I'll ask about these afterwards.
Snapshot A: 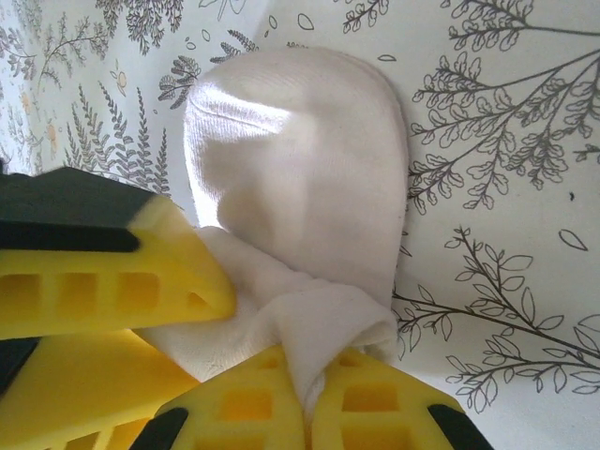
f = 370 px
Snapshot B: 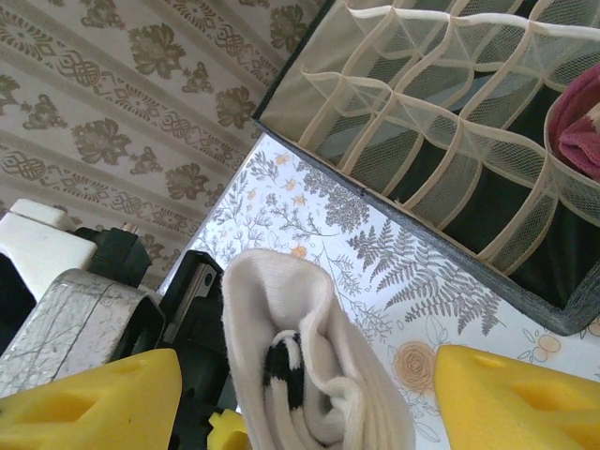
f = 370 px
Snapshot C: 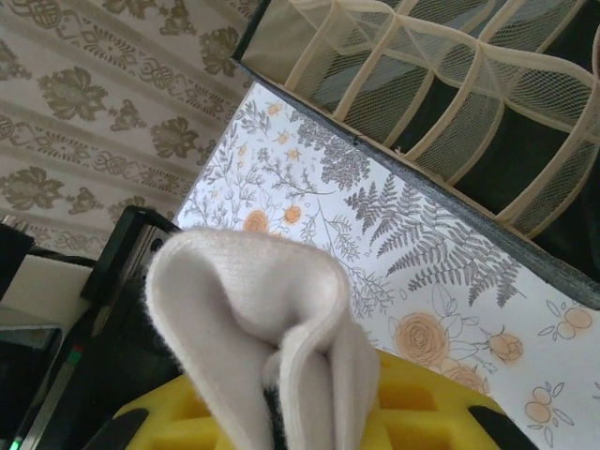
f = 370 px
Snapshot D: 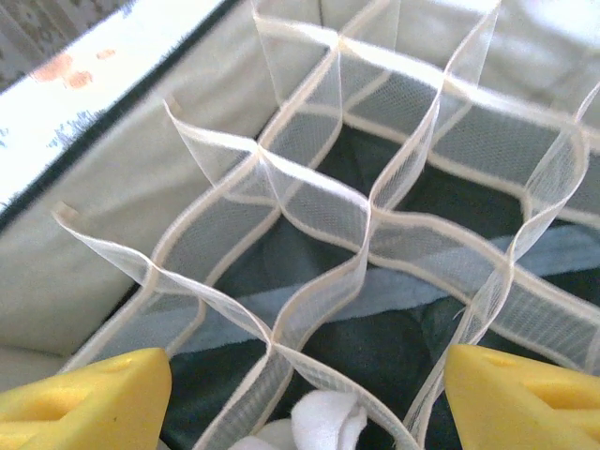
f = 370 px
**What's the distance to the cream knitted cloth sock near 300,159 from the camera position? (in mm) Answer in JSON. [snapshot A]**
{"result_mm": 105}

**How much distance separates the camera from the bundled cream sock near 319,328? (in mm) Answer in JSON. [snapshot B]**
{"result_mm": 98}

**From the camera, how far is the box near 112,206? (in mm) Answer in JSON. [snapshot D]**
{"result_mm": 199}

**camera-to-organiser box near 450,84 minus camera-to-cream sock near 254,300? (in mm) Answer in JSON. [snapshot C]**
{"result_mm": 217}

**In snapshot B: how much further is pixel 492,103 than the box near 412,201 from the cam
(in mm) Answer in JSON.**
{"result_mm": 52}

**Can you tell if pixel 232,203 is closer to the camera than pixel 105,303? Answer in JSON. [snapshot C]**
{"result": false}

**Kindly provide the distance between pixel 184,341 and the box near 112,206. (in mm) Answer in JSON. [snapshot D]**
{"result_mm": 92}

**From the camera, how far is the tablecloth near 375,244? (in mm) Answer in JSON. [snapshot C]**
{"result_mm": 312}

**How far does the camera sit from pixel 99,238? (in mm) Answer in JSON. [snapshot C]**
{"result_mm": 563}

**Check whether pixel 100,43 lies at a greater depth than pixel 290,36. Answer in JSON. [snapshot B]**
{"result": false}

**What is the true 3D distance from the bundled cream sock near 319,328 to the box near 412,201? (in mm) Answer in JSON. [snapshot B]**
{"result_mm": 180}

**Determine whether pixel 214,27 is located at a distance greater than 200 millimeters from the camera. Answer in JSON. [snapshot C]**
{"result": true}

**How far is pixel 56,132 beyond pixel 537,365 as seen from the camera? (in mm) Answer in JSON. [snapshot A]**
{"result_mm": 176}

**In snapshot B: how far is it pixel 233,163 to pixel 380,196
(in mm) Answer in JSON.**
{"result_mm": 411}

